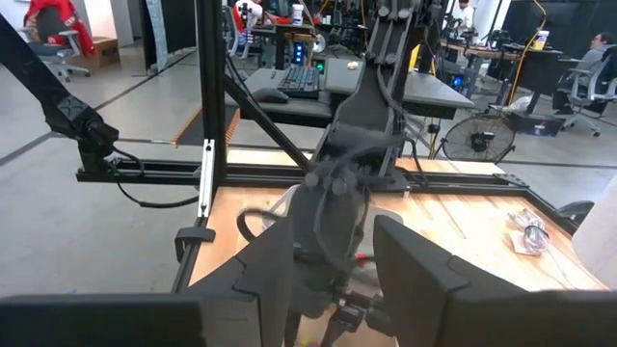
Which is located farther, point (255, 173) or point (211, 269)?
point (255, 173)

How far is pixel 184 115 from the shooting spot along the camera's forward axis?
11.292 feet

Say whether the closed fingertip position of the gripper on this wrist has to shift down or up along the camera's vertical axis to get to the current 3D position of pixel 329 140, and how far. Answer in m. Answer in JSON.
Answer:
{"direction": "up", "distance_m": 0.056}

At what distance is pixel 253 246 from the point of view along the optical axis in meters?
0.08

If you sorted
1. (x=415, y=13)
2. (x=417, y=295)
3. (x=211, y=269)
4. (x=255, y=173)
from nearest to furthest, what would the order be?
1. (x=417, y=295)
2. (x=415, y=13)
3. (x=211, y=269)
4. (x=255, y=173)

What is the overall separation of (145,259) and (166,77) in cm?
394.9

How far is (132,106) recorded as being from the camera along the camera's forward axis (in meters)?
3.53

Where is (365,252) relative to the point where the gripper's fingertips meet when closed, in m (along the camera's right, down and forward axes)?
(0.090, 0.109, 0.410)

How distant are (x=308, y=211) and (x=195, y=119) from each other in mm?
3369

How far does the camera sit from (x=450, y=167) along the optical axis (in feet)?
2.82

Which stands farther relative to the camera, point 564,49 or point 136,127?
point 564,49

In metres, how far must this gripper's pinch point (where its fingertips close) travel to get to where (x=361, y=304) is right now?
0.26

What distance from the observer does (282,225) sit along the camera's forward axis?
0.09m

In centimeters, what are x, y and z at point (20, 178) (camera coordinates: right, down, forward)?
(-195.9, 2.3, 212.6)

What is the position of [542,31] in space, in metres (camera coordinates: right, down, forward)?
(3.009, -1.832, 3.925)

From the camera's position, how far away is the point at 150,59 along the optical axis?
4.94 metres

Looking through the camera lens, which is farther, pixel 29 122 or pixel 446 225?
pixel 29 122

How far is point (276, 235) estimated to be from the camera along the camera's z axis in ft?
0.28

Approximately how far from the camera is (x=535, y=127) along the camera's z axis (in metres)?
4.19

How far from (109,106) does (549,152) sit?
5.10 meters

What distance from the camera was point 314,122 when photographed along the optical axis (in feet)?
3.31

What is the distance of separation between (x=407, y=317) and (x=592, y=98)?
5669 mm

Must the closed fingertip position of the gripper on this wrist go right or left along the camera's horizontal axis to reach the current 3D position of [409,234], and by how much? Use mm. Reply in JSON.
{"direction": "right", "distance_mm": 19}

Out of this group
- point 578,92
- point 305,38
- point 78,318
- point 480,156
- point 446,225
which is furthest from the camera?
point 578,92

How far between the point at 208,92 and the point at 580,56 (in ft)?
17.43

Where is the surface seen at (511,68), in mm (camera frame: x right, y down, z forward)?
(2894, -1498, 4346)

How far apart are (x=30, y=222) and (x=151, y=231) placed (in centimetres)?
69.2
